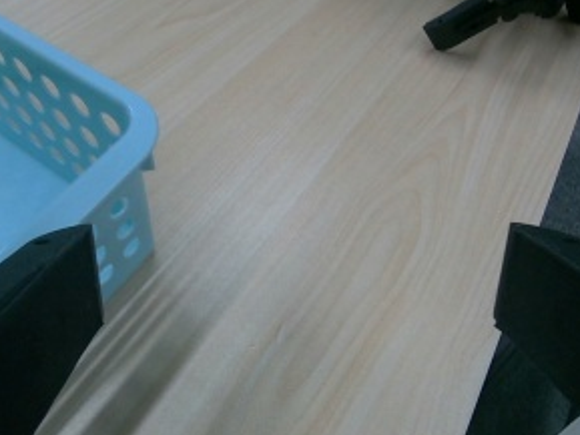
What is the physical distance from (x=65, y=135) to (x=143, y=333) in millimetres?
88

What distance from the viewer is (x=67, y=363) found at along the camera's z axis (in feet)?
0.255

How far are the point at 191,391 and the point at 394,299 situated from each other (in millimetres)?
96

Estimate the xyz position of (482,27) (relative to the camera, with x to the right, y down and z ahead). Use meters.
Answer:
(0.123, -0.122, 0.283)

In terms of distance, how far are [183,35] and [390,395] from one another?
9.72 inches

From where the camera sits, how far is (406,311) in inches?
7.77

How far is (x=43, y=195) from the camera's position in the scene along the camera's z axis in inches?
7.98

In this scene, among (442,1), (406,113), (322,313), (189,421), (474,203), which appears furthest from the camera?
(442,1)

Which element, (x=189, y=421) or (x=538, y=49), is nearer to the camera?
(x=189, y=421)

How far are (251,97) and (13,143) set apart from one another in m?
0.132

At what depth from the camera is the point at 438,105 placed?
27.5 centimetres

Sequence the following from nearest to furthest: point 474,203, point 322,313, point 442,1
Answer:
point 322,313
point 474,203
point 442,1

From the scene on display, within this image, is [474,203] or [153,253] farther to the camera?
[474,203]

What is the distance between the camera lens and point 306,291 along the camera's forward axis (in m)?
0.196

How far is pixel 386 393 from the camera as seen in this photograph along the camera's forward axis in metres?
0.177

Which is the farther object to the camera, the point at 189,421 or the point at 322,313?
the point at 322,313

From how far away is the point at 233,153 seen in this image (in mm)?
234

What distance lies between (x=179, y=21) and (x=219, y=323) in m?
0.215

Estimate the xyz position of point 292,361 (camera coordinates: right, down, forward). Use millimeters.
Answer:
(1, 59, 179)

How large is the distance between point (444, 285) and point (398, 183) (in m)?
0.060

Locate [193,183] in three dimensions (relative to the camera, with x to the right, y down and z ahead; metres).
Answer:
(-0.050, -0.017, 0.220)

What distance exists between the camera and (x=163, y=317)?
0.182 m

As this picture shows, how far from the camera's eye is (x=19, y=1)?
11.19 inches
